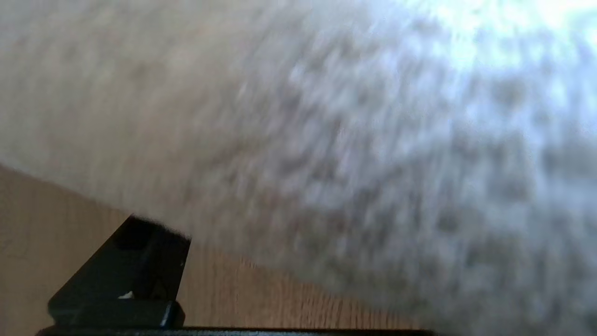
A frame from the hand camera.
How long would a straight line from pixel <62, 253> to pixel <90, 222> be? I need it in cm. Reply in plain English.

Straight-line distance, pixel <62, 253> to pixel <90, 222>: 6.1 cm.

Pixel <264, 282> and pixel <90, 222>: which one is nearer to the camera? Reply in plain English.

Looking at pixel <264, 282> and pixel <90, 222>, the camera sits closer to pixel <264, 282>.

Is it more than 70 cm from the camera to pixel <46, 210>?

no

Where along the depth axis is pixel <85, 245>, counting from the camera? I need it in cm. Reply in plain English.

The estimated depth of pixel <85, 245> from the camera is 26.7 cm.

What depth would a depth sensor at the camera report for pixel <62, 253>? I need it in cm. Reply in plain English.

In camera coordinates, pixel <62, 253> has a depth of 28.6 cm.

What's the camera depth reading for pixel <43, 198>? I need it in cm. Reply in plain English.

Looking through the camera, pixel <43, 198> is about 30.1 cm away.

